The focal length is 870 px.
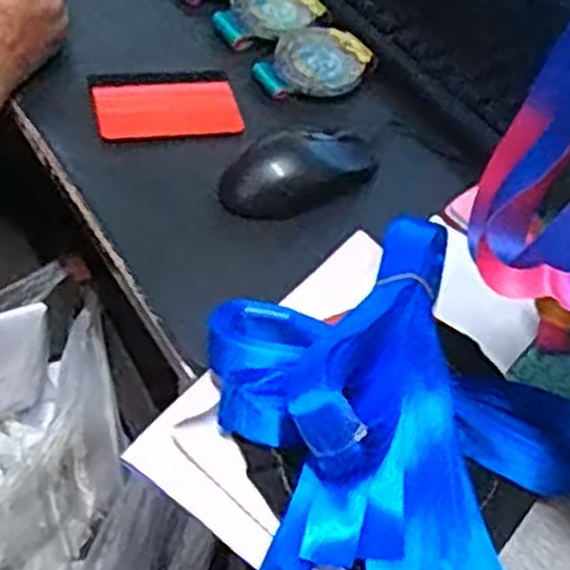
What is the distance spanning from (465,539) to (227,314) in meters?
0.168

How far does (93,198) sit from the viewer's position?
1.883ft

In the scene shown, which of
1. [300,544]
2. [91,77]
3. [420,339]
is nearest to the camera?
[300,544]

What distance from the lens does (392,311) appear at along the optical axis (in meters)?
0.451

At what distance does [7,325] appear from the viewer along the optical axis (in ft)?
2.231

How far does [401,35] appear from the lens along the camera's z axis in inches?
27.70

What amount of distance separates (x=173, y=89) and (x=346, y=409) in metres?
0.332

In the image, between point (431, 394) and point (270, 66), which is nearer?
point (431, 394)

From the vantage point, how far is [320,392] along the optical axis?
1.295ft

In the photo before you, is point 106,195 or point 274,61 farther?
point 274,61

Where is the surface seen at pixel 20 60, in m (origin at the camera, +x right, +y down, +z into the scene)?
(-0.177, -0.150, 0.601)

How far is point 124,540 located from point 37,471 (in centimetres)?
8.0

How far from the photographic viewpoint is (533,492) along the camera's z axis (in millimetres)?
453

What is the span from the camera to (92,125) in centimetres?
61.2

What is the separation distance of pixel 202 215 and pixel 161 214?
0.086 ft

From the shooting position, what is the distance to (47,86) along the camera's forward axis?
0.628m

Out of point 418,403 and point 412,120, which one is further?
point 412,120

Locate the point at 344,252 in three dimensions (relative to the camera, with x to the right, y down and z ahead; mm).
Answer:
(38, -20, 549)

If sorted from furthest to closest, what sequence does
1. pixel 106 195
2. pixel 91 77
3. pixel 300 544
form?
pixel 91 77 → pixel 106 195 → pixel 300 544

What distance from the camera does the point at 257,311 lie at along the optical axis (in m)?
0.467

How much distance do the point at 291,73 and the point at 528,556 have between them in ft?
1.275

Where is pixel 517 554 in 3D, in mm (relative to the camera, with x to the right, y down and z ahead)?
(118, 137, 436)
